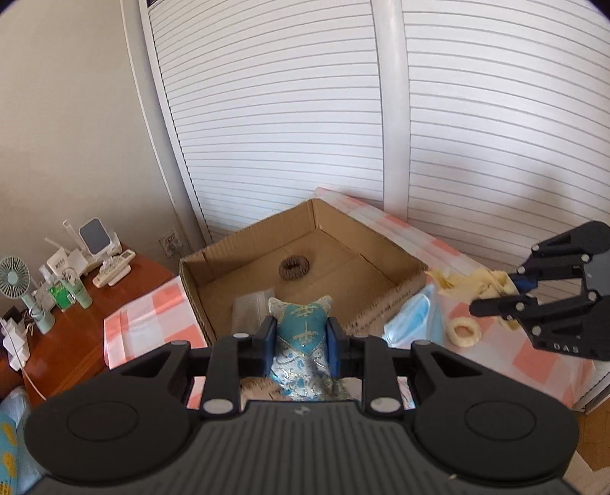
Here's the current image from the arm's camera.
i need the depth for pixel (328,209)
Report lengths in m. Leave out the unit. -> 0.459
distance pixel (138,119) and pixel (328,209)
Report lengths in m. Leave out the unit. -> 0.760
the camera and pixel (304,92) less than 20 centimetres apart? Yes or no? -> no
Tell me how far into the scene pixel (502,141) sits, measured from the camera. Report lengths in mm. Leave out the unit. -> 346
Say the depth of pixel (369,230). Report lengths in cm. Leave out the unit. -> 38.2
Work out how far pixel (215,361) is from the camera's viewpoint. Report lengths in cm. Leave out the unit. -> 8.2
